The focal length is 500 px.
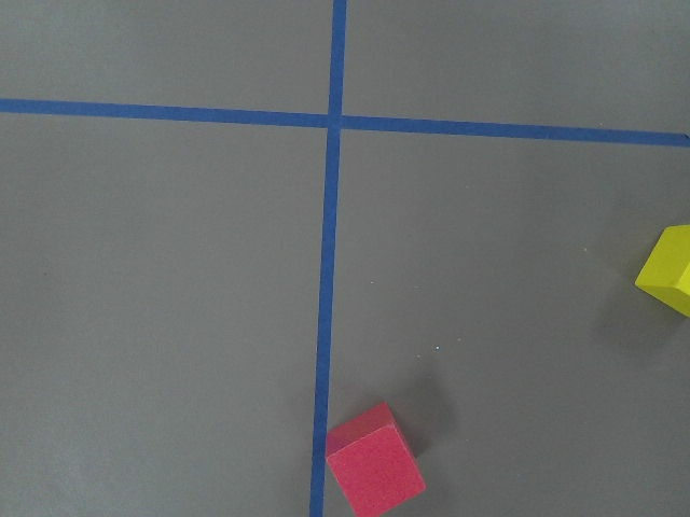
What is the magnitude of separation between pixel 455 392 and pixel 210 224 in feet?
0.721

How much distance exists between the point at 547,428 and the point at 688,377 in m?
0.114

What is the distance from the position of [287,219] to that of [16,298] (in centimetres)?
20.7

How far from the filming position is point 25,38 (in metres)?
0.366

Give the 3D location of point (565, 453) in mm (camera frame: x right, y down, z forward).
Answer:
(165, 145, 373)

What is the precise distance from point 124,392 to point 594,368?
13.73 inches

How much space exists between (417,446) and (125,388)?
220 mm

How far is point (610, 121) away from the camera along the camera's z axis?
37.4 centimetres

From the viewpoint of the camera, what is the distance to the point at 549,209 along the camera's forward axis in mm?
373

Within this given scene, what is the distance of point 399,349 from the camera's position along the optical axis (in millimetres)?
371

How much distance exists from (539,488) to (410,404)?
116 millimetres

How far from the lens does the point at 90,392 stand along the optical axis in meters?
0.367

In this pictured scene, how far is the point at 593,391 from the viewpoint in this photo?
1.225 ft

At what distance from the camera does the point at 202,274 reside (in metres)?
0.368

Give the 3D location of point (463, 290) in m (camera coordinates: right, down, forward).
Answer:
(0.088, 0.022, 0.372)

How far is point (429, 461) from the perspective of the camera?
0.371m

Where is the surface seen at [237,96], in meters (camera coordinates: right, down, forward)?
(-0.079, -0.121, 0.369)

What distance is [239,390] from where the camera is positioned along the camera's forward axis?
369mm
